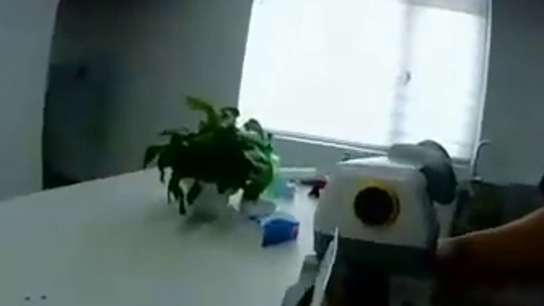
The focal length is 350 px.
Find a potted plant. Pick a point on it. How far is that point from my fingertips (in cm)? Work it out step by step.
Where the fingertips would meet: pixel (309, 292), depth ≈ 12.4 cm
Potted plant: pixel (214, 160), depth ≈ 93.9 cm
Forward = object depth - fingertip depth = 93.9 - 12.4 = 81.5 cm
Right of the fingertips ≈ -28.3 cm
Down from the fingertips ≈ -4.9 cm
Straight-line distance = √(forward² + right² + down²) = √(81.5² + (-28.3)² + (-4.9)²) = 86.4 cm
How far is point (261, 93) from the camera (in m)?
2.542
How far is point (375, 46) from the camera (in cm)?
231.5
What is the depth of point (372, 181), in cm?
18.9
